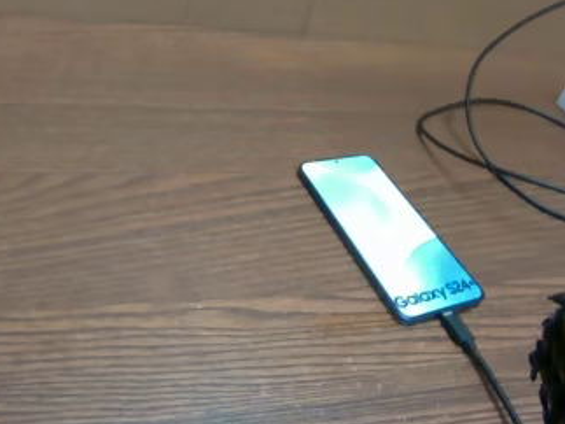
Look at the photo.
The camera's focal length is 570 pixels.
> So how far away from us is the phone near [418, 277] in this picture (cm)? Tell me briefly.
Seen from the camera, the phone near [418, 277] lies at a depth of 40.0 cm.
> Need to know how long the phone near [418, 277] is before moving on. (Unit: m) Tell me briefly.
The true length of the phone near [418, 277], not its pixel size, is 0.153 m.
